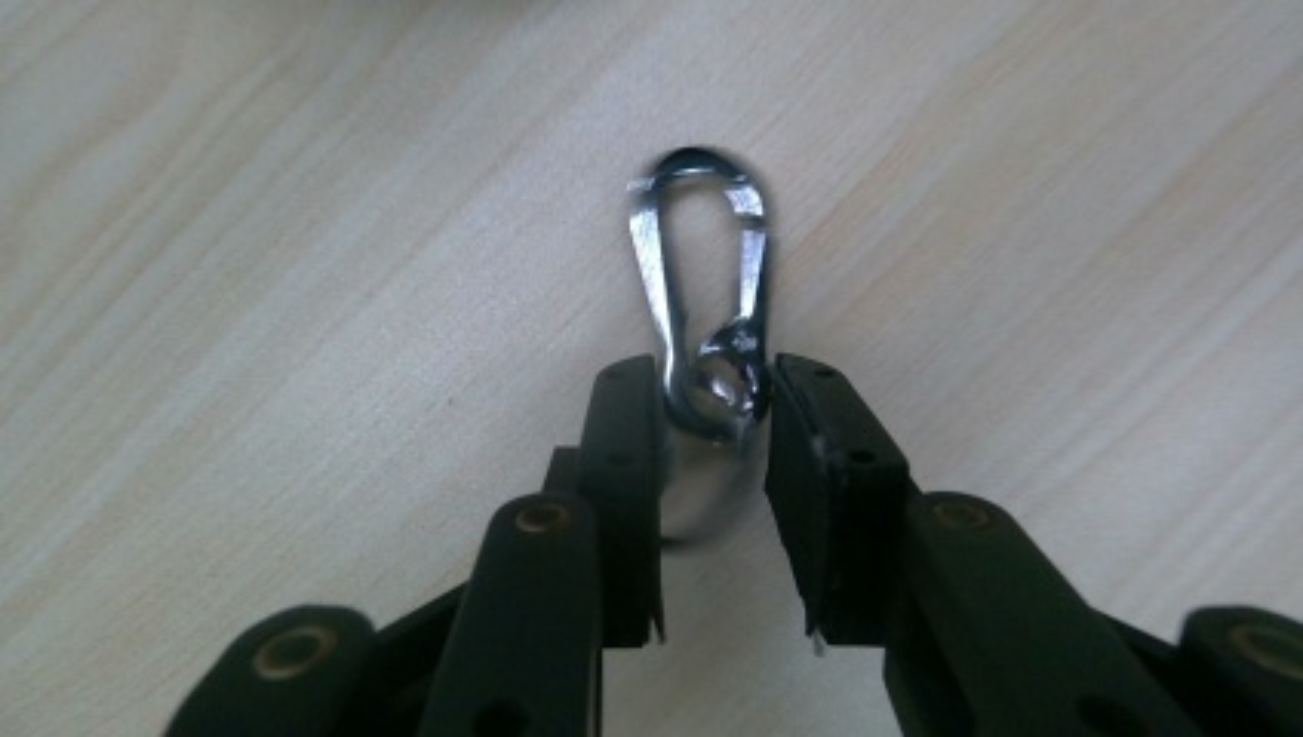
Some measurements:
Planning a pinch grasp on the silver carabiner: how wide is it in cm? Just the number. 2.0
Longest side of the silver carabiner — how long in cm? Just the number. 5.0
Looking at this photo, what's the depth of the silver carabiner in cm? Just the number. 11.7
